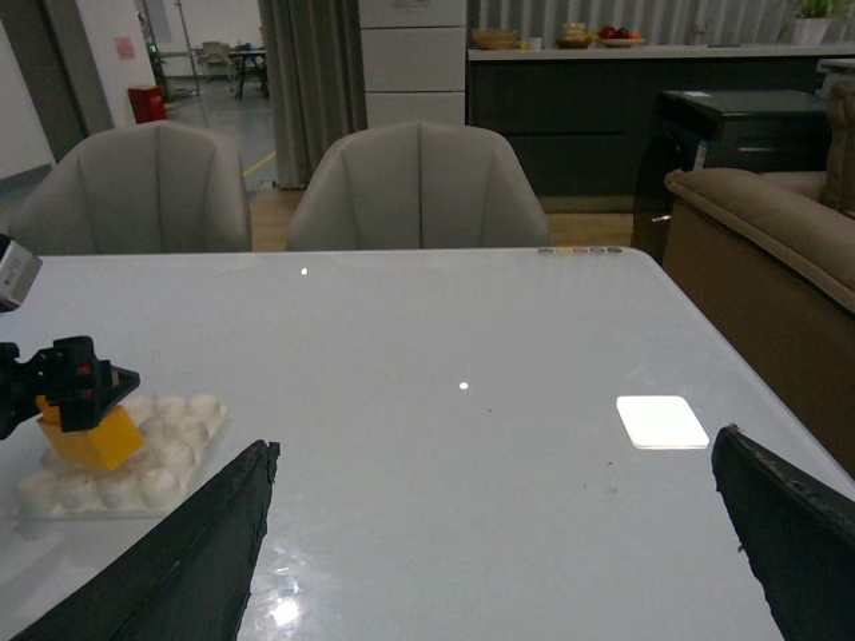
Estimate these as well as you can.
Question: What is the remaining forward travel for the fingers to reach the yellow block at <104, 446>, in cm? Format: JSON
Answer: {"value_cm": 21}

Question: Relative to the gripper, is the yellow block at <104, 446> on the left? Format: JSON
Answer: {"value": true}

